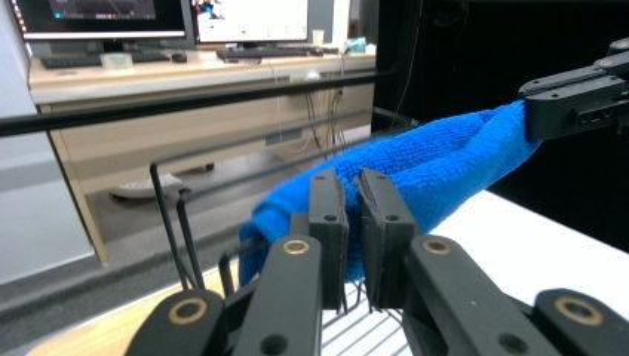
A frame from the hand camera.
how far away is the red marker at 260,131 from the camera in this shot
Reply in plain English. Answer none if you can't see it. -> none
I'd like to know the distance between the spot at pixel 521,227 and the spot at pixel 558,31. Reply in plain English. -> Roughly 898 mm in a straight line.
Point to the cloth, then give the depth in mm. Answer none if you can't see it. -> 436,162, 136 mm
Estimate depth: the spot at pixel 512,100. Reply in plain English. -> Close to 1283 mm.
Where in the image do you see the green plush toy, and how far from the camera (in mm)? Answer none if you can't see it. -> none
